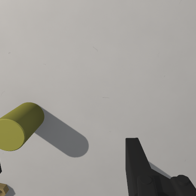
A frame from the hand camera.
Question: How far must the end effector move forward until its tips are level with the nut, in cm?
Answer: 9.7

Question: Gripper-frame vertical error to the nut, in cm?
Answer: 12.1 down

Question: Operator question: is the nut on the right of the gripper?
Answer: no

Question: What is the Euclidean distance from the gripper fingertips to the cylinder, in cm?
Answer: 8.0

